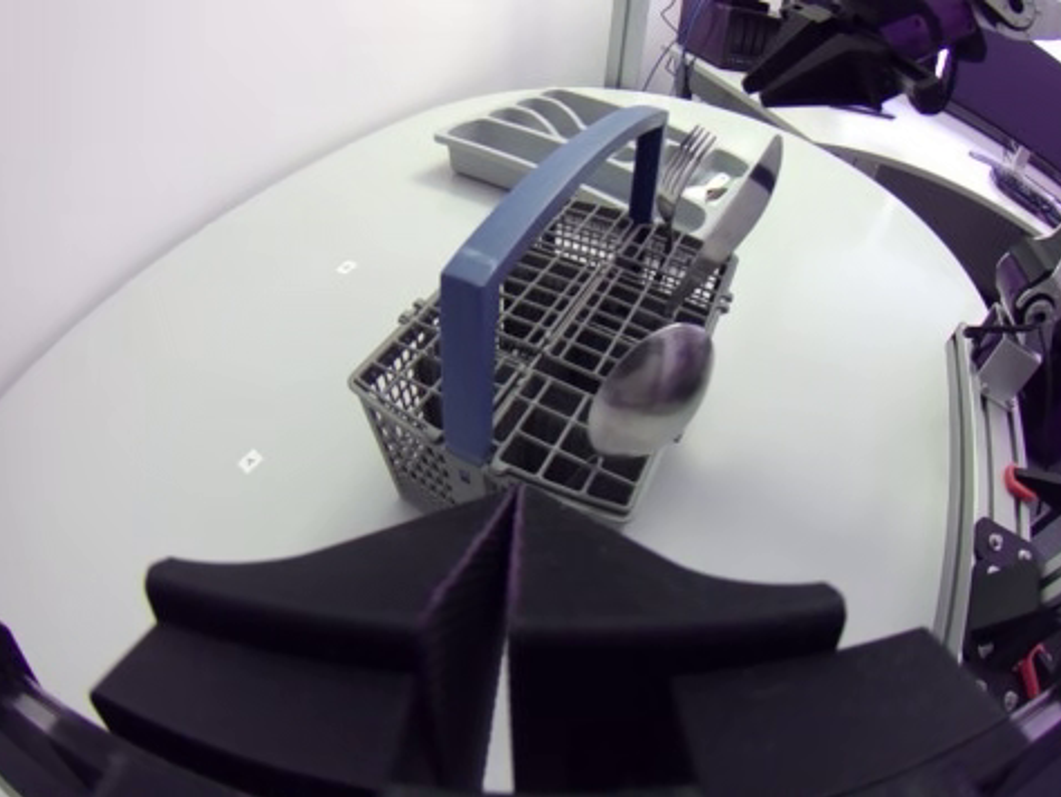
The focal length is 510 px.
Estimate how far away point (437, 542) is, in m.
0.069
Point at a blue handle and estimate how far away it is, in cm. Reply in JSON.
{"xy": [475, 272], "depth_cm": 15.2}
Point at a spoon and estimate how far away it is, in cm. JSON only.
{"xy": [654, 388], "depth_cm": 14.5}
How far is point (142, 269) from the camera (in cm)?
49.8
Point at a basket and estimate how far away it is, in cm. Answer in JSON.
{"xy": [480, 379], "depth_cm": 17.4}
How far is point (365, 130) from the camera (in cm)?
74.7
